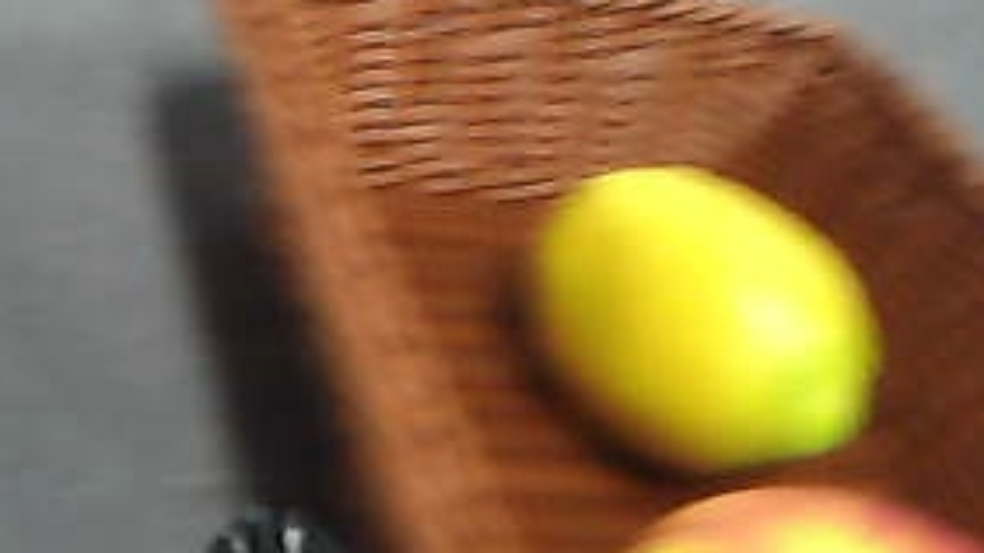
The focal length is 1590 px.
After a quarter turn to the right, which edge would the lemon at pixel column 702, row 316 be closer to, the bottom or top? bottom
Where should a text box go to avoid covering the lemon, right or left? left
